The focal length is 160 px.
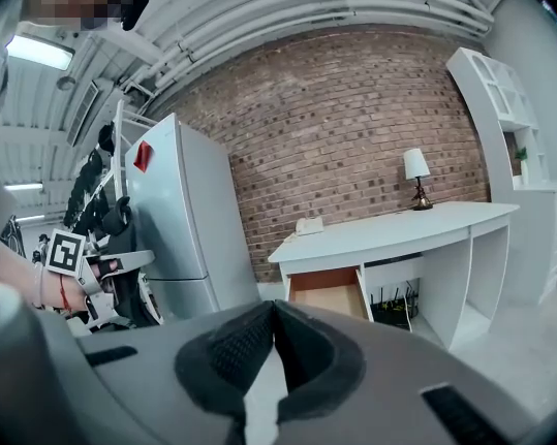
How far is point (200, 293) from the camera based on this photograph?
0.66 m

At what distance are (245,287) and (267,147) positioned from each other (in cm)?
102.5

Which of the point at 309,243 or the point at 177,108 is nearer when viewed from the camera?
the point at 309,243

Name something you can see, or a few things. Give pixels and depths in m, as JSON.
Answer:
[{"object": "open drawer", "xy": [329, 292], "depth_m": 0.628}]

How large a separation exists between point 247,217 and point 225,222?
276mm

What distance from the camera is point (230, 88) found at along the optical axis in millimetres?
1100

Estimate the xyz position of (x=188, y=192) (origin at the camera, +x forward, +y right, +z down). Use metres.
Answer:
(0.667, -0.422, -0.143)

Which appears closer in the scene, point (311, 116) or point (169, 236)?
point (169, 236)

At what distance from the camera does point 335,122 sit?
0.96 meters

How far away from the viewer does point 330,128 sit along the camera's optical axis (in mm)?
977

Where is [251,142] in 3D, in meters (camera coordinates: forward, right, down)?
(1.123, -0.204, -0.616)

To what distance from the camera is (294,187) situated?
109.2 cm

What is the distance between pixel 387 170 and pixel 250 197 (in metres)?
1.00

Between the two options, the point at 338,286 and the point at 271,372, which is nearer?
the point at 271,372

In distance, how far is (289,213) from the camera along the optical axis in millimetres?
1122

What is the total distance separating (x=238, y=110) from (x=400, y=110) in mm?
1249

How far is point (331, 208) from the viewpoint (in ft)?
3.44

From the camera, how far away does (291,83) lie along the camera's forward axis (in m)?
0.98
